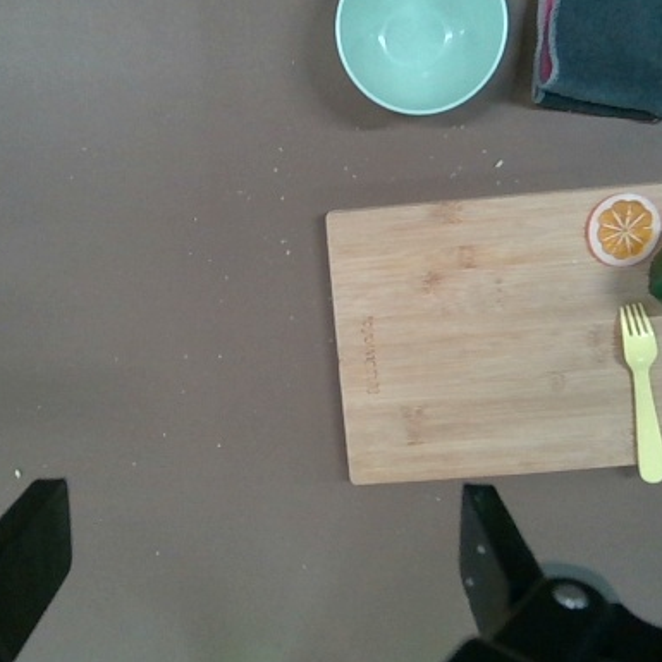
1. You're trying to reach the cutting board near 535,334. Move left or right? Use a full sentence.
The lateral correction needed for the cutting board near 535,334 is to the right.
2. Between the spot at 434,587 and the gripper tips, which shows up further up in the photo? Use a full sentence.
In the photo, the gripper tips appear further up.
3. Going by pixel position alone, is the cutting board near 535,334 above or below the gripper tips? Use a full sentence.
In the picture, the cutting board near 535,334 is above the gripper tips.
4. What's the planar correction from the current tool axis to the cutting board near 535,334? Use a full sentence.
It's 7.6 in to the right and 1.9 in down in the gripper's frame.
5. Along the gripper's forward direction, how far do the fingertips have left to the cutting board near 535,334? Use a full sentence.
Ignoring sideways offset, the cutting board near 535,334 is ahead of the fingertips along the gripper's pointing direction by 14.7 in.
